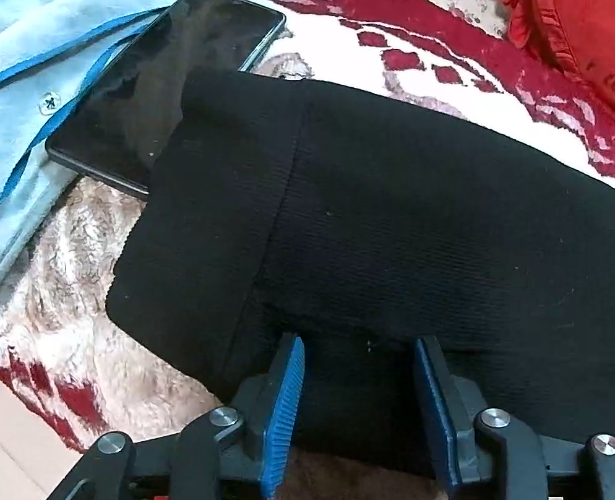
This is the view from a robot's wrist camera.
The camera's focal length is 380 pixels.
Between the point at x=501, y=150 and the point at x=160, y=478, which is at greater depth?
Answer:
point at x=501, y=150
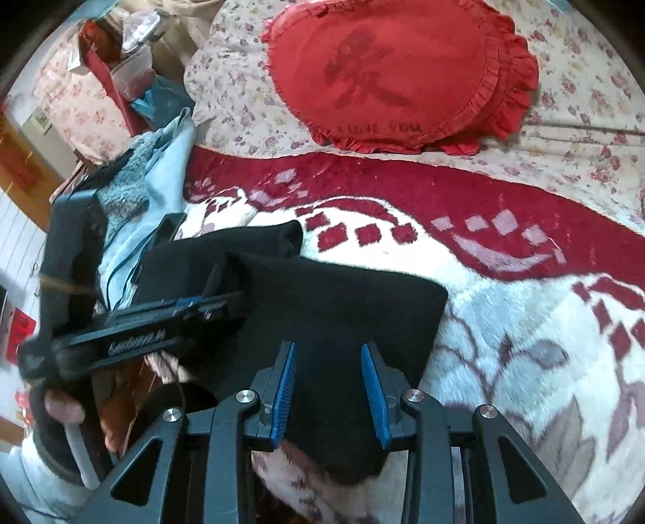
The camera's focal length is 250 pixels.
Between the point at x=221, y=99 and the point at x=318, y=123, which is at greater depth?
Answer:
point at x=221, y=99
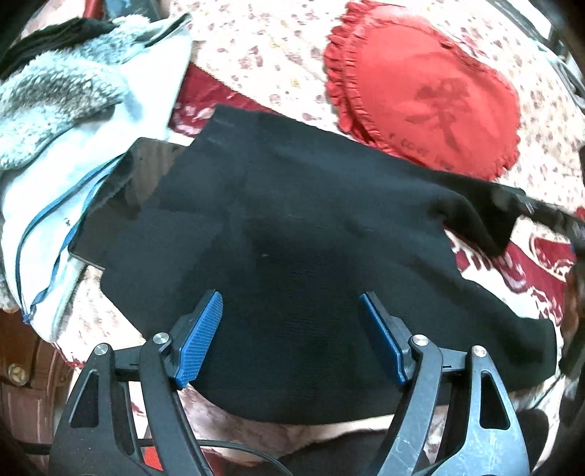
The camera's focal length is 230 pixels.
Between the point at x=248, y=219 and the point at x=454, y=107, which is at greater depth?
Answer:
point at x=454, y=107
